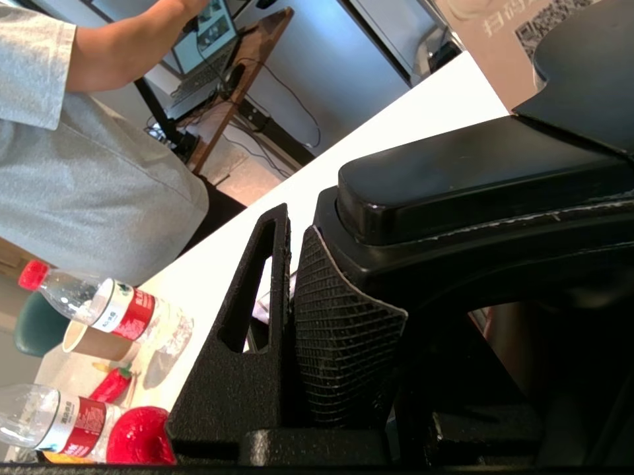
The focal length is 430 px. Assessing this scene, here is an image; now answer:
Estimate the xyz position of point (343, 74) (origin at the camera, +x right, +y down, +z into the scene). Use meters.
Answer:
(0.101, -0.647, 1.710)

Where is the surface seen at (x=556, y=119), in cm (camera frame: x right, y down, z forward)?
(5.0, -2.4, 9.1)

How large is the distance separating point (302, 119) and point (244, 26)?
61.0 cm

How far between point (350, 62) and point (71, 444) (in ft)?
5.166

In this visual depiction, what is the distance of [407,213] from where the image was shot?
0.236 feet

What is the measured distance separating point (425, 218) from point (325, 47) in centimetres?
170.2

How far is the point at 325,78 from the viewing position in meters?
1.721

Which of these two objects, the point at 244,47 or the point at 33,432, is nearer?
the point at 33,432

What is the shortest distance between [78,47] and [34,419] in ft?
1.700

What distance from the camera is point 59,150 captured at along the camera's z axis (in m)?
0.723

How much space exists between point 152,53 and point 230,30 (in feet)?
2.031

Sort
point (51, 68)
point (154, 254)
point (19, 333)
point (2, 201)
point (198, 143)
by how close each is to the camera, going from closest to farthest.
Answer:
point (51, 68) → point (2, 201) → point (154, 254) → point (198, 143) → point (19, 333)

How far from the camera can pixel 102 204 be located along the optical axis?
0.778 metres

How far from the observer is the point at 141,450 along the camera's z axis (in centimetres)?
41.9

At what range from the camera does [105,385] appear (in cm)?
59.6

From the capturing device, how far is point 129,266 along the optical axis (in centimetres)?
84.5

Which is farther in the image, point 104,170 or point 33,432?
point 104,170

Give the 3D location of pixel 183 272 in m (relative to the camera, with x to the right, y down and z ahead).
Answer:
(-0.211, 0.056, 0.667)

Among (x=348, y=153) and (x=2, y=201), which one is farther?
(x=2, y=201)

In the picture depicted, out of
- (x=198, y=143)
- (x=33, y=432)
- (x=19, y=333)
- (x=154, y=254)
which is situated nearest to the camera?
(x=33, y=432)

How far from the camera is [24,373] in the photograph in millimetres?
1815

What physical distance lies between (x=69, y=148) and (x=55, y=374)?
1.548 feet

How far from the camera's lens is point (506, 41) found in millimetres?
299
